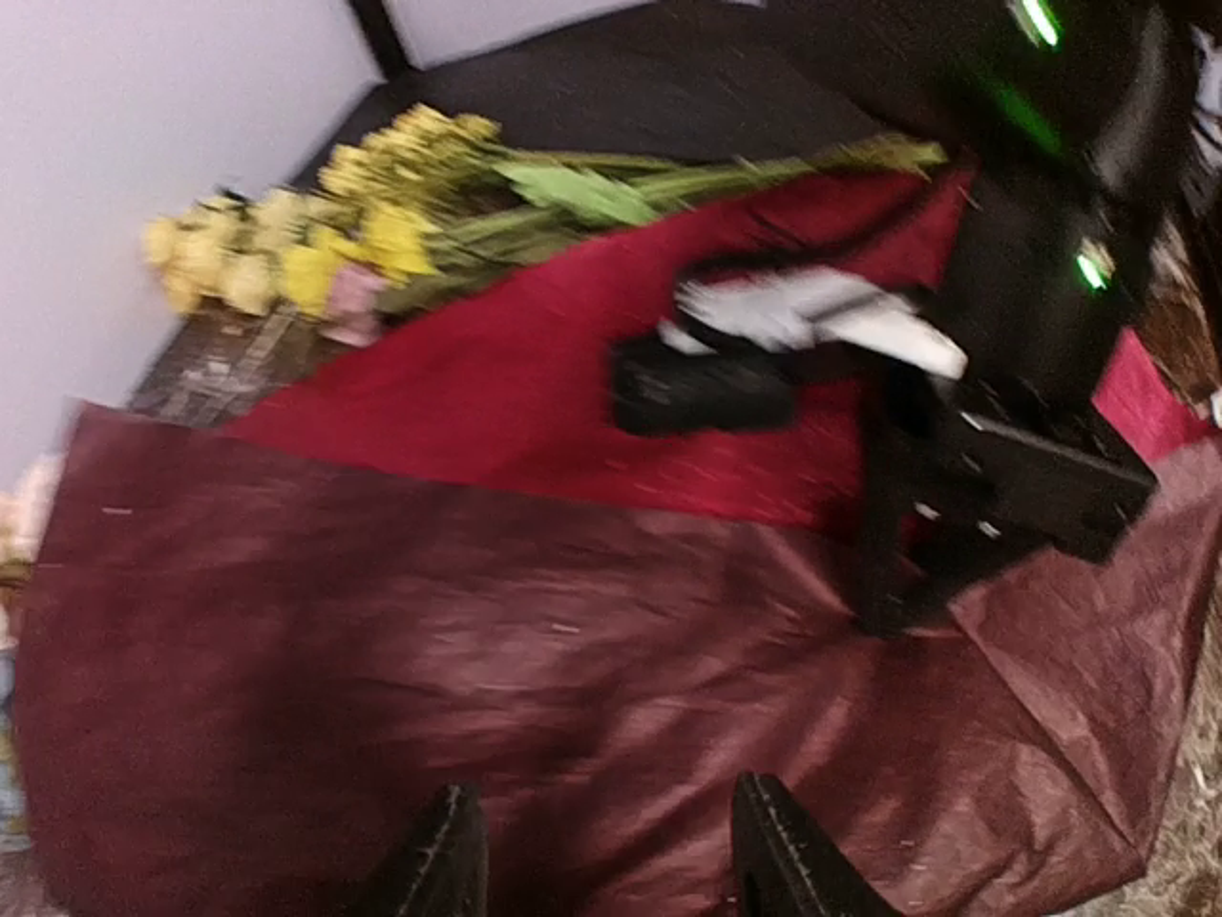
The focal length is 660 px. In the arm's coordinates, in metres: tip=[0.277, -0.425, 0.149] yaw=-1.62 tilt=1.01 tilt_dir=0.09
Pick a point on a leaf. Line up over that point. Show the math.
Leaf: pixel (596, 199)
Where the gripper would land: (686, 822)
Error right in the picture: about -0.024 m
Error up in the picture: about 0.302 m
Picture right, in the arm's axes = (cos(yaw), sin(yaw)) = (cos(-1.62), sin(-1.62)) = (-0.049, -0.999)
Picture up, in the arm's axes = (-sin(yaw), cos(yaw)) = (0.999, -0.049)
Move = error right * picture right + error up * picture up = -0.024 * (-0.049, -0.999) + 0.302 * (0.999, -0.049) = (0.303, 0.009) m
Goal = tip + move = (0.277, -0.425) + (0.303, 0.009) = (0.580, -0.416) m
Distance to move = sqrt(0.303^2 + 0.009^2) = 0.303 m
Already lined up (within 0.02 m)? 0.303 >= 0.02, so no
